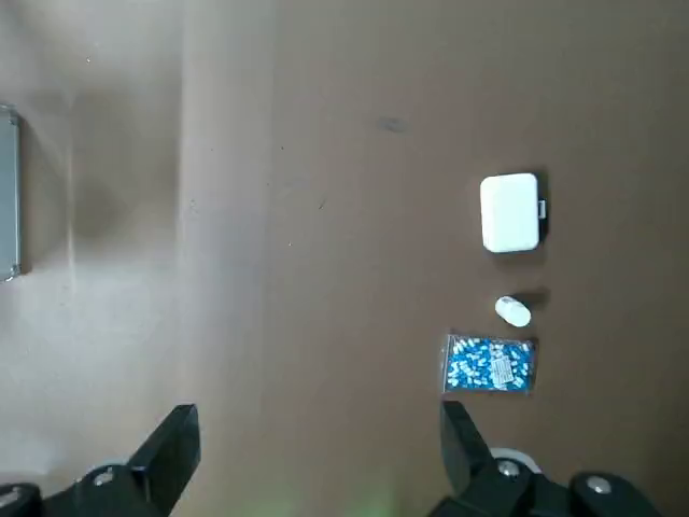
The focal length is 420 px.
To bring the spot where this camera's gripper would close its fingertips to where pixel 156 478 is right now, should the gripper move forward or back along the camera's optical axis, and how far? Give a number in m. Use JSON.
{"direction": "back", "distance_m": 0.047}

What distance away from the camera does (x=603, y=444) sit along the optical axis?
0.673 metres

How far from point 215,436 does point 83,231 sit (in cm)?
38.2

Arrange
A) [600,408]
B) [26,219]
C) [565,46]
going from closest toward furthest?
1. [565,46]
2. [26,219]
3. [600,408]

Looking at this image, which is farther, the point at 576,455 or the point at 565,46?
the point at 576,455

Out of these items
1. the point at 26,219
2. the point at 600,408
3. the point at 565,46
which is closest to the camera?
the point at 565,46

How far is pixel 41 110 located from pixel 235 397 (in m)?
0.514

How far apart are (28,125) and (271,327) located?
1.512ft

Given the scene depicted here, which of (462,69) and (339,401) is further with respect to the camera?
(339,401)

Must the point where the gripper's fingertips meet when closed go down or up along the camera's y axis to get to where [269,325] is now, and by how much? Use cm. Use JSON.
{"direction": "down", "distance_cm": 4.7}

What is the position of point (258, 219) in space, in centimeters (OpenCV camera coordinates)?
(-12.9, -6.1, 62.1)

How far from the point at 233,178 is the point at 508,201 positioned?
1.303 ft

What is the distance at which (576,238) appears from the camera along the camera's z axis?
0.623 metres

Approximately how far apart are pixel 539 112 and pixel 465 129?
4.30 inches

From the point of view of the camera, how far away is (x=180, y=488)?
0.400 feet

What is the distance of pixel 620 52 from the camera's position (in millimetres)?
584

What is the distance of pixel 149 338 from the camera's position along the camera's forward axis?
2.131 feet

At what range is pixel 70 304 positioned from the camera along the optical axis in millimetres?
642

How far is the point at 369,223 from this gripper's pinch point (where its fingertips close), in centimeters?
48.0

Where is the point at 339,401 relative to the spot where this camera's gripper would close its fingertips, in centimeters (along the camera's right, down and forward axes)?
(-0.1, 17.0, 50.8)

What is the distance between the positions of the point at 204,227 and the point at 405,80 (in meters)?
0.364

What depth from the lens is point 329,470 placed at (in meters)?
0.682

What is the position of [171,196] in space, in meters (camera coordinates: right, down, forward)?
(-0.258, -0.095, 0.616)

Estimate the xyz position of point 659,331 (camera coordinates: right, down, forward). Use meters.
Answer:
(0.489, 0.111, 0.645)

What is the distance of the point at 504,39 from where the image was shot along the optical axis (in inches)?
22.92

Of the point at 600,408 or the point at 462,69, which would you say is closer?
the point at 462,69

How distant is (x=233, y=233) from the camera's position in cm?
62.4
